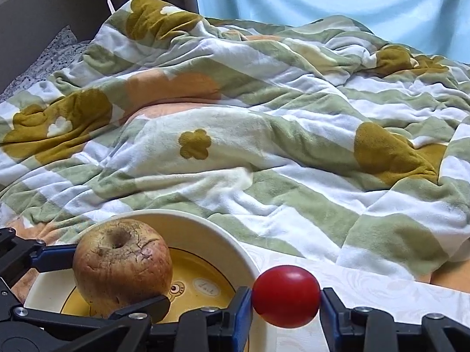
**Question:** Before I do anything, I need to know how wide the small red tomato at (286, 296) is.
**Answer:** roughly 2.8 cm

